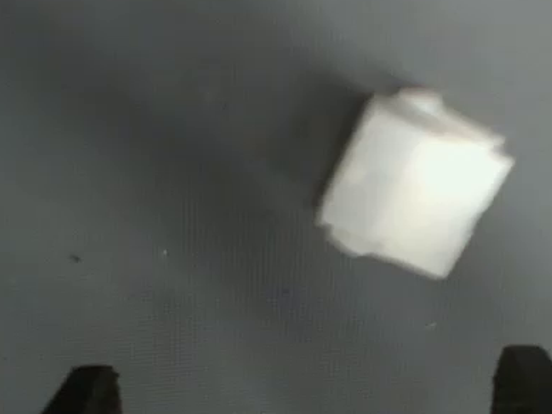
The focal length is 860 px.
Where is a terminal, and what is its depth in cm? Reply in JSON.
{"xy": [417, 185], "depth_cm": 14.6}
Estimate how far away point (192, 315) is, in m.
0.17
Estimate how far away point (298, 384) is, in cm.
17.8
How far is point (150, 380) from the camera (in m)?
0.18
